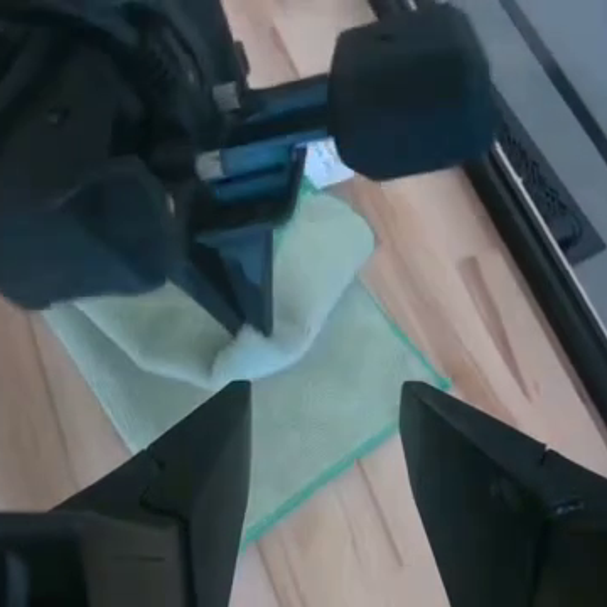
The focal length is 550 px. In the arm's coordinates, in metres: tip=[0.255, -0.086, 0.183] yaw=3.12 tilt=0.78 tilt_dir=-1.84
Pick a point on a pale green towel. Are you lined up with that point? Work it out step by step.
Pale green towel: at (324, 380)
Going straight down, the gripper lands at: (207, 483)
Error right in the picture ≈ 0.067 m
Error up in the picture ≈ 0.060 m
Picture right, in the arm's axes = (cos(yaw), sin(yaw)) = (cos(3.12), sin(3.12)) = (-1.000, 0.022)
Picture up, in the arm's axes = (-sin(yaw), cos(yaw)) = (-0.022, -1.000)
Move = error right × picture right + error up × picture up = 0.067 × (-1.000, 0.022) + 0.060 × (-0.022, -1.000) = (-0.068, -0.059) m
Target = tip + move = (0.255, -0.086) + (-0.068, -0.059) = (0.187, -0.145) m
Distance to move = √((-0.068)² + (-0.059)²) = 0.090 m
Lined up (within 0.02 m)? 0.090 ≥ 0.02, so no
